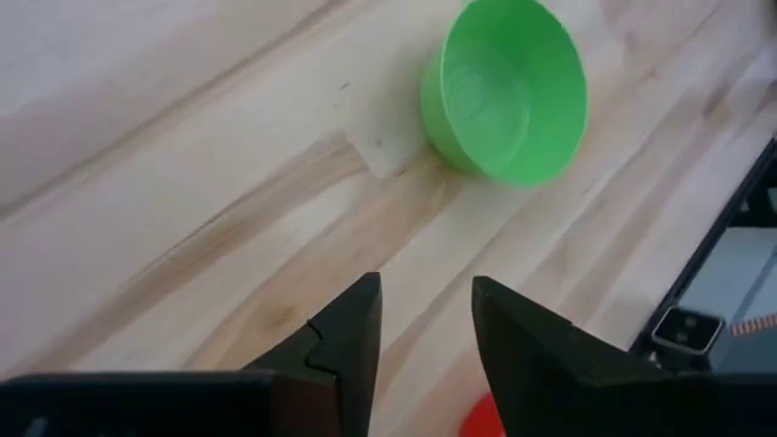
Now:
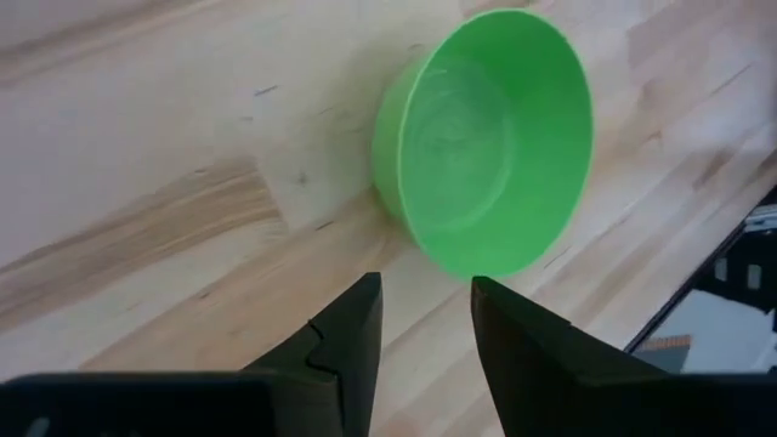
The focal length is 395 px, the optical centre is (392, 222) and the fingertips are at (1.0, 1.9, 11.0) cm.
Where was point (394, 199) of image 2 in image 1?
[451, 147]
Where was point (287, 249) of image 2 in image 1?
[378, 192]
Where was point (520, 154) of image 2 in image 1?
[533, 105]
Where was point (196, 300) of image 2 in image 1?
[322, 236]
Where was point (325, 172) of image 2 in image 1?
[394, 135]
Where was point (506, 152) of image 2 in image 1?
[522, 105]
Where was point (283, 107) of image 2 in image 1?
[357, 94]
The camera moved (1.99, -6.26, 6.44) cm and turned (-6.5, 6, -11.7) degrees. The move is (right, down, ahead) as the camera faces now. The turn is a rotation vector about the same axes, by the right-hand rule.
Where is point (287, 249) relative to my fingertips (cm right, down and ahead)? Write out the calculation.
Match in image 1: (378, 192)
Lens distortion: small
With the camera's turn undone = (378, 192) rotated by (6.5, -6, 11.7) degrees = (347, 140)
Disparity in y = 140 − 249 = -109 px
Pixels from centre = 140 − 222 = -82 px
Depth = (focal length × move down − pixels from centre × move ahead) / disparity = (395 × (-6.26) − (-82) × 6.44) / (-109) = (-2472.7 − (-528.08)) / (-109) = -1944.62 / (-109) = 17.8 cm
Right of the camera = (x − centre x) × depth / focal length = (287 − 392) × 17.8 / 395 = -4.7 cm
Down from the camera = (y − centre y) × depth / focal length = (249 − 222) × 17.8 / 395 = 1.2 cm
Offset = (right, down, depth) − fingertips = (-4.7, 1.2, 17.8) − (1.0, 1.9, 11.0) = (-5.7, -0.7, 6.8) cm
Between the fingers? no
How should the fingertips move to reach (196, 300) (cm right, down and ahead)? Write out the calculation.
Match in image 1: (322, 236)
Lens distortion: small
With the camera's turn undone = (322, 236) rotated by (6.5, -6, 11.7) degrees = (281, 172)
Disparity in y = 172 − 300 = -128 px
Pixels from centre = 172 − 222 = -50 px
Depth = (focal length × move down − pixels from centre × move ahead) / disparity = (395 × (-6.26) − (-50) × 6.44) / (-128) = (-2472.7 − (-322)) / (-128) = -2150.7 / (-128) = 16.8 cm
Right of the camera = (x − centre x) × depth / focal length = (196 − 392) × 16.8 / 395 = -8.3 cm
Down from the camera = (y − centre y) × depth / focal length = (300 − 222) × 16.8 / 395 = 3.3 cm
Offset = (right, down, depth) − fingertips = (-8.3, 3.3, 16.8) − (1.0, 1.9, 11.0) = (-9.3, 1.4, 5.8) cm
Between the fingers? no
